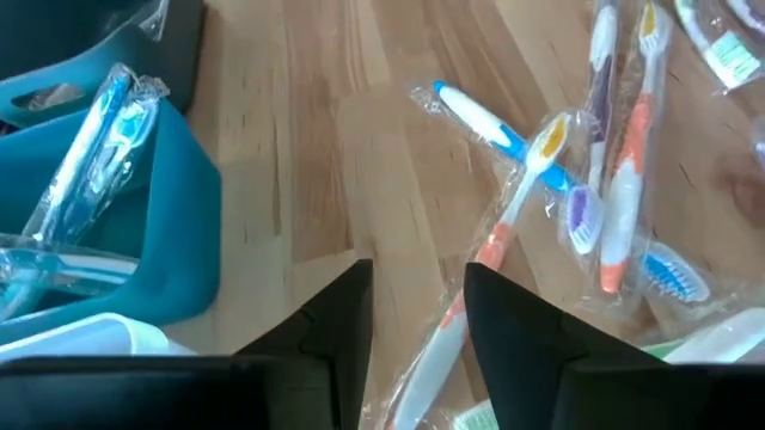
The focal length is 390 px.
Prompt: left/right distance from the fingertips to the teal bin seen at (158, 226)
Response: 11.9 cm to the left

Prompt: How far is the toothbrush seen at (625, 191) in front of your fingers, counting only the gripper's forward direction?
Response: 8.5 cm

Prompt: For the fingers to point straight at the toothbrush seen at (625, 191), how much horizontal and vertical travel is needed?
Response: 10.8 cm to the right / 0.3 cm up

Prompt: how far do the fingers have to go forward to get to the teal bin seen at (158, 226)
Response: 7.5 cm

